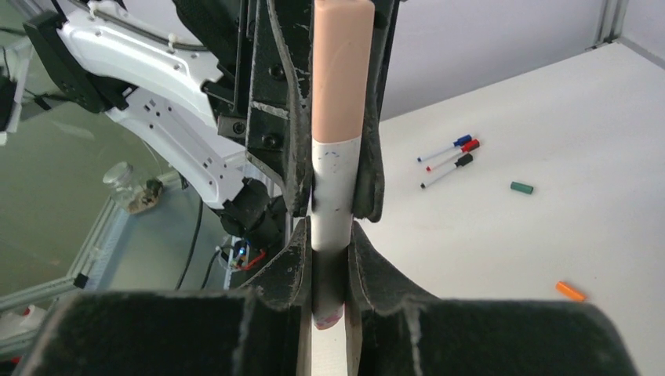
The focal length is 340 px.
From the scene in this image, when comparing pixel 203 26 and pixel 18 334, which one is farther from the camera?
pixel 18 334

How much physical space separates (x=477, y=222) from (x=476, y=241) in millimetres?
35

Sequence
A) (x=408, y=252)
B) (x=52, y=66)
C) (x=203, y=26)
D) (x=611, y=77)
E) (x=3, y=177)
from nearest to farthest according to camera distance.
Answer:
(x=203, y=26), (x=52, y=66), (x=408, y=252), (x=611, y=77), (x=3, y=177)

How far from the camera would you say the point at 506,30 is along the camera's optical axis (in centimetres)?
69.9

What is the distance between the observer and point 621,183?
474 mm

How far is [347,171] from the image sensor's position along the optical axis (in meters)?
0.090

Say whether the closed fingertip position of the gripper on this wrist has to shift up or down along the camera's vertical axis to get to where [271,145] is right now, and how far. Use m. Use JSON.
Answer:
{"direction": "up", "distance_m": 0.036}

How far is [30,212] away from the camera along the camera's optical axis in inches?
49.68

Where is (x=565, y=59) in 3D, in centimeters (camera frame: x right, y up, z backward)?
(46.9, 26.1, -68.1)

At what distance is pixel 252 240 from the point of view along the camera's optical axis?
589 mm

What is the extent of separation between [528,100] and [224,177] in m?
0.574

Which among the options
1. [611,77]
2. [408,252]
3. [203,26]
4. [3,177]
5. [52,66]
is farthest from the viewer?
[3,177]

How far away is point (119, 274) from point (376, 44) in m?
0.815

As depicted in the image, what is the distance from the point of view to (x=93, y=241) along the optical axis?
84.6cm

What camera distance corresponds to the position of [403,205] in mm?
585

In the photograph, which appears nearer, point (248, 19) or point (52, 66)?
point (248, 19)

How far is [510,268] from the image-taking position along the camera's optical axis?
0.453 m

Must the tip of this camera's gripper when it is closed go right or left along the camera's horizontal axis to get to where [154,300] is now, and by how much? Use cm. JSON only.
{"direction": "left", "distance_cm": 1.7}

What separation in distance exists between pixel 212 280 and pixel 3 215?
1.203m

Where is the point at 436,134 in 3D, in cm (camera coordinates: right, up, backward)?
(20.0, 10.7, -67.1)

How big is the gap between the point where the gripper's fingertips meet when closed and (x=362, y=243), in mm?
38

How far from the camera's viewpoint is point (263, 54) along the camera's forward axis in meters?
0.142

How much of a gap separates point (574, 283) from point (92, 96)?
60.9 centimetres

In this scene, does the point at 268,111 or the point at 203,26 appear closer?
the point at 268,111

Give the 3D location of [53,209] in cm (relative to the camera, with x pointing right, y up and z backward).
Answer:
(-105.2, -8.0, -124.9)

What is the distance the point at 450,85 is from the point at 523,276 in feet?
1.612

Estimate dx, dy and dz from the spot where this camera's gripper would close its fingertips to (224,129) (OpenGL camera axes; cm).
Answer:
(-5.3, 4.6, -1.6)
